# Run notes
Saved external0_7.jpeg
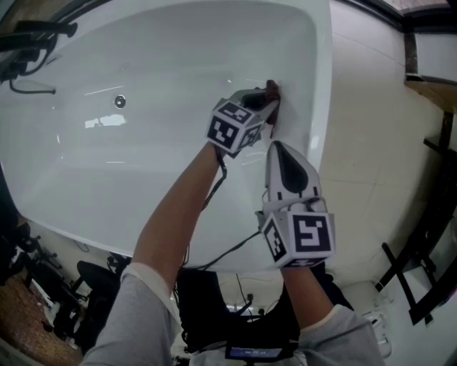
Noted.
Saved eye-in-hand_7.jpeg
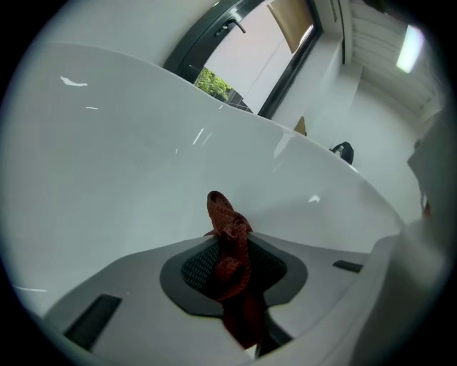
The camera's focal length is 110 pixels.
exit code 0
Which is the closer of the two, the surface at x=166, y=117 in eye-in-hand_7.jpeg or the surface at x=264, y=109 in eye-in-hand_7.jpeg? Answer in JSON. {"result": "surface at x=166, y=117 in eye-in-hand_7.jpeg"}
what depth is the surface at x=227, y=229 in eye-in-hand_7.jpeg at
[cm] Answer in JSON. {"result_cm": 9.9}
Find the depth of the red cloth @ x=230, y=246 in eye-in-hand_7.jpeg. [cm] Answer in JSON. {"result_cm": 9.7}
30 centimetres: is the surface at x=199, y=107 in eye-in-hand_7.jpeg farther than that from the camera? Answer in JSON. {"result": false}
